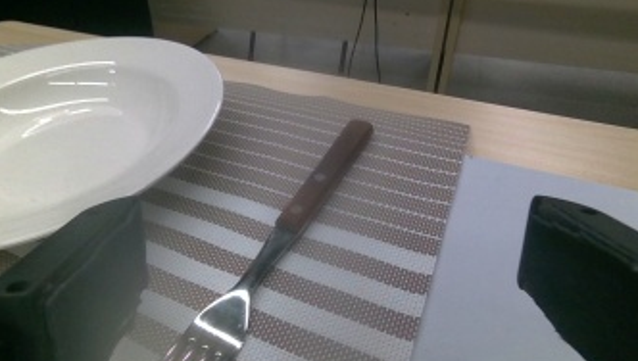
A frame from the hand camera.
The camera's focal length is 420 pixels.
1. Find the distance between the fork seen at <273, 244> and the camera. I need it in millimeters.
Approx. 197 mm
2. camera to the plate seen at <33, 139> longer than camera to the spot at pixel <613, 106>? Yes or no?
No
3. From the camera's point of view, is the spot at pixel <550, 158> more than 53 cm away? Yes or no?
No
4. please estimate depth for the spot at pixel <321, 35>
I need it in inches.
Approx. 54.4 in
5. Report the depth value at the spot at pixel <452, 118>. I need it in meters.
Approx. 0.314 m
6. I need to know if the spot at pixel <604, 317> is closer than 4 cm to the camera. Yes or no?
No
